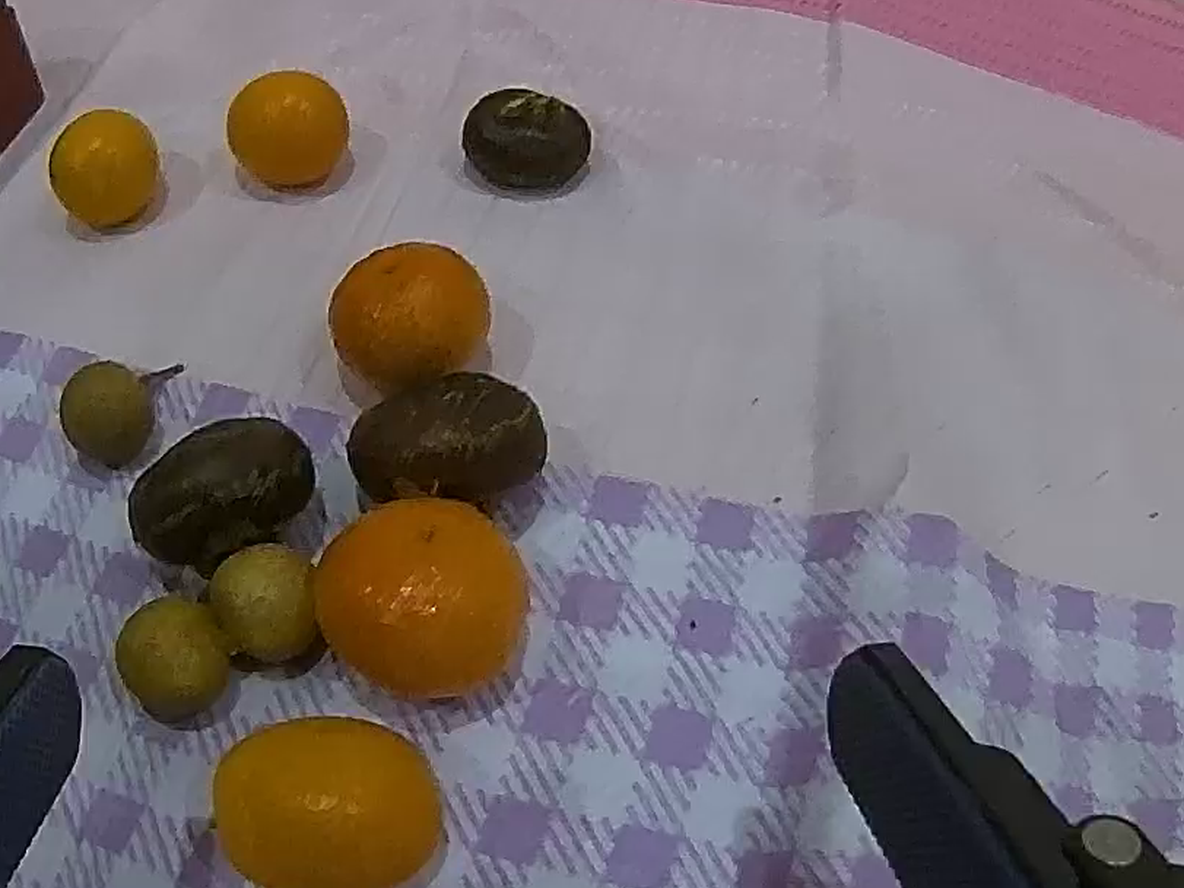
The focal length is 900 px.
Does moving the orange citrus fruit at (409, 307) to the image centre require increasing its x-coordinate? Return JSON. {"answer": "yes"}
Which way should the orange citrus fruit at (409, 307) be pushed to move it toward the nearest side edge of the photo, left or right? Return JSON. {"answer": "left"}
